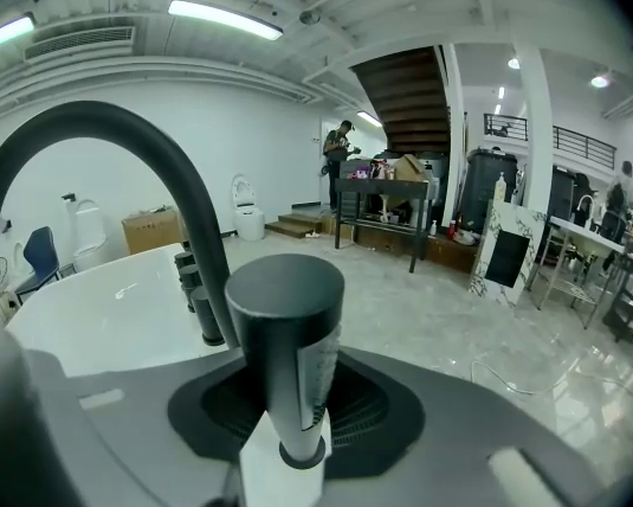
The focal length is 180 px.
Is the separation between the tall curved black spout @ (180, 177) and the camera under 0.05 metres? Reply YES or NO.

NO

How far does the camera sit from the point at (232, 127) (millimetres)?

That's 2385 millimetres.

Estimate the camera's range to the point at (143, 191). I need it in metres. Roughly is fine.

Close to 1.74 metres.

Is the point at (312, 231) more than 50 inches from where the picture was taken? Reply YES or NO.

YES

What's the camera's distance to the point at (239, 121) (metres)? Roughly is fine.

It's about 2.43 metres away.

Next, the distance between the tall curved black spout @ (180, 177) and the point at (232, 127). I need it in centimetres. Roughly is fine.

About 329 centimetres.

